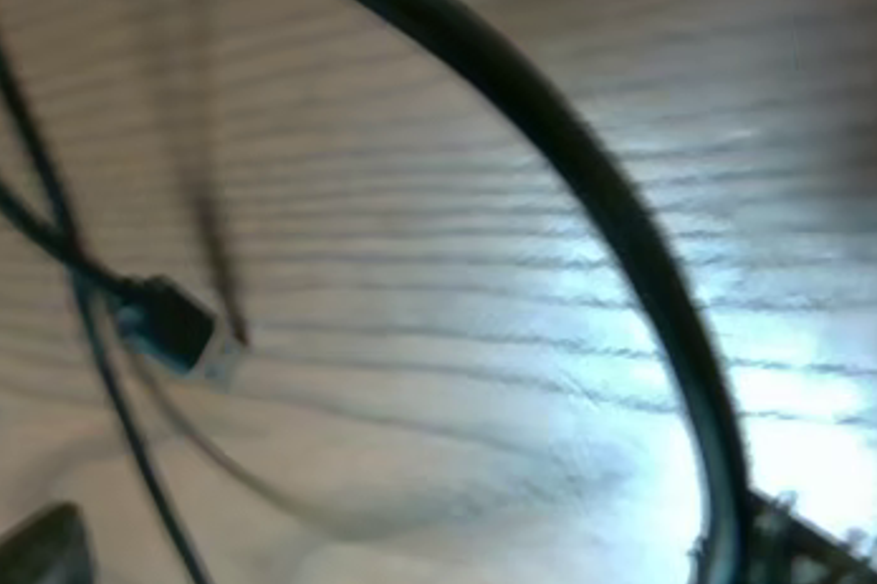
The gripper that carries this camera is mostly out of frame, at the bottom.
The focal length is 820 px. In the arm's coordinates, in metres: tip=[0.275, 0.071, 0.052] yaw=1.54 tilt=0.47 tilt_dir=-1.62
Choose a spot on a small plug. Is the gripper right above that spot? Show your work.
Small plug: at (170, 329)
Spot straight below the gripper: (544, 341)
Error right in the image: about -0.079 m
Error up in the image: about -0.011 m
Image right, in the arm's axes = (cos(yaw), sin(yaw)) = (cos(1.54), sin(1.54)) = (0.031, 1.000)
Image up, in the arm's axes = (-sin(yaw), cos(yaw)) = (-1.000, 0.031)
Move = error right * image right + error up * image up = -0.079 * (0.031, 1.000) + (-0.011) * (-1.000, 0.031) = (0.009, -0.079) m
Target = tip + move = (0.275, 0.071) + (0.009, -0.079) = (0.284, -0.008) m
Length of the move = sqrt(0.009^2 + (-0.079)^2) = 0.080 m
Lined up (within 0.02 m)? 0.080 >= 0.02, so no
